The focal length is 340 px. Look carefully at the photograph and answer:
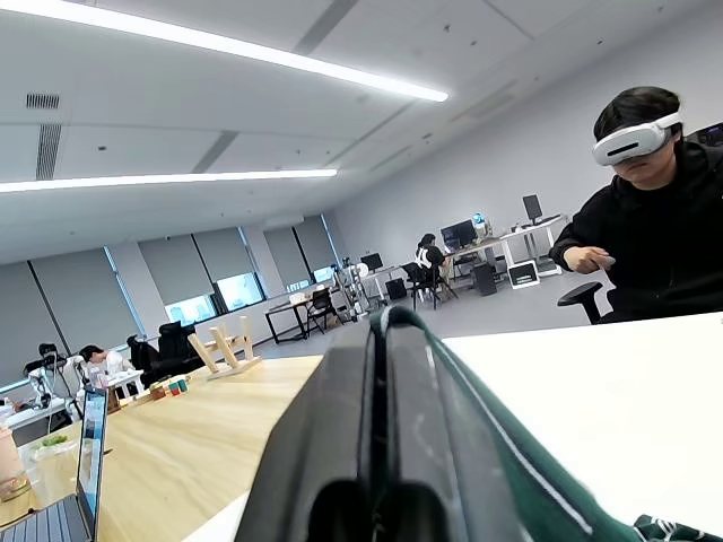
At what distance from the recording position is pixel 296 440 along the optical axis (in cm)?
6.4

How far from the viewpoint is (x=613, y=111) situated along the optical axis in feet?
2.792

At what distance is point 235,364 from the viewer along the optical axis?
1461mm

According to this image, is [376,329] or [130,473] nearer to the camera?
[376,329]

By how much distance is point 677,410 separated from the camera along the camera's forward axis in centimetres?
36.5

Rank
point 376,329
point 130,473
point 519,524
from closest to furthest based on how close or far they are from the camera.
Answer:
point 519,524 → point 376,329 → point 130,473

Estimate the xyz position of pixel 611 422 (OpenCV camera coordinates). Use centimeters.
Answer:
(26.8, 14.1, 38.1)

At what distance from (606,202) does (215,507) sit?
116.3cm

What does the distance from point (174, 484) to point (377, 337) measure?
0.672 meters

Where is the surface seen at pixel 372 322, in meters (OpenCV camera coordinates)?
(0.000, 0.007, 0.089)

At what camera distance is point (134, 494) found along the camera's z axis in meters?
0.591

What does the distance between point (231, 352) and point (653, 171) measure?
154.0cm

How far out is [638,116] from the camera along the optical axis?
2.690ft

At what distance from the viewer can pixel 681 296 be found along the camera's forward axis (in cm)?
92.0

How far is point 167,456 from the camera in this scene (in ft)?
2.342

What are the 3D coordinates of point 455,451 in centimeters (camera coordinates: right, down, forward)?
(1.5, 2.7, 6.0)

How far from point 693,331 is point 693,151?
2.160 feet

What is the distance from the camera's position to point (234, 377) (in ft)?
4.489

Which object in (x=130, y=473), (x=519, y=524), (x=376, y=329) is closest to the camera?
(x=519, y=524)

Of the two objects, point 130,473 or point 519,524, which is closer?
point 519,524

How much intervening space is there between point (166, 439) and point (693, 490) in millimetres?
973

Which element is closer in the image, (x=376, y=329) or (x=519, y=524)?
(x=519, y=524)

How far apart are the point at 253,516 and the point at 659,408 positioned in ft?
1.562
